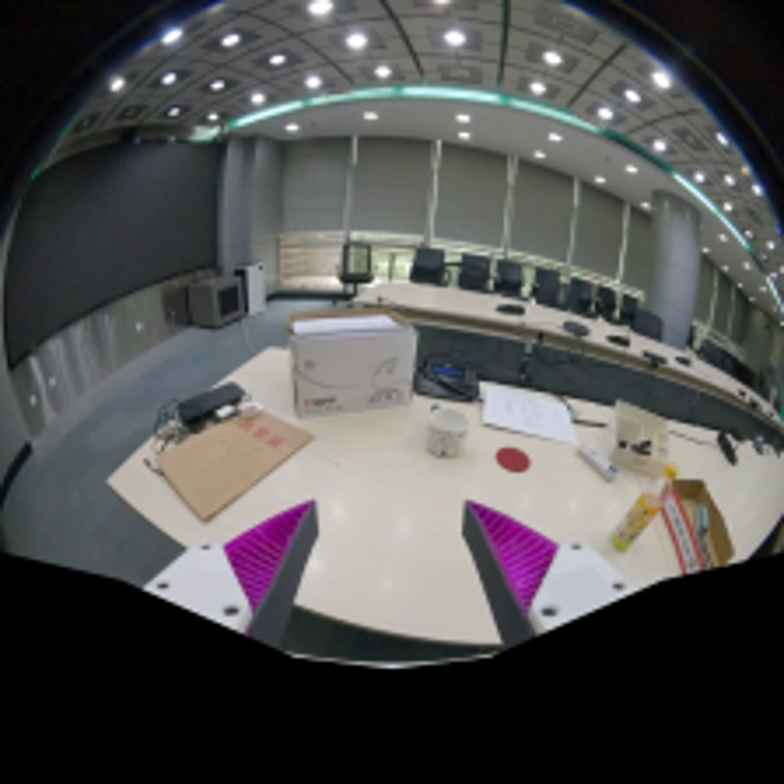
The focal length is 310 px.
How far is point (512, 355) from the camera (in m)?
2.311
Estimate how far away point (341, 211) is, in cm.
459.6
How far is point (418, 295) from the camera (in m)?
2.273
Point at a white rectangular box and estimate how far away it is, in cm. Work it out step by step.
Location: (351, 362)
Endpoints: (292, 364), (414, 364)
Apparent size = 414 - 292 = 122 px
True size ≈ 31.3 cm
Depth = focal length × true size / apparent size = 310 × 31.3 / 122 = 79.5 cm
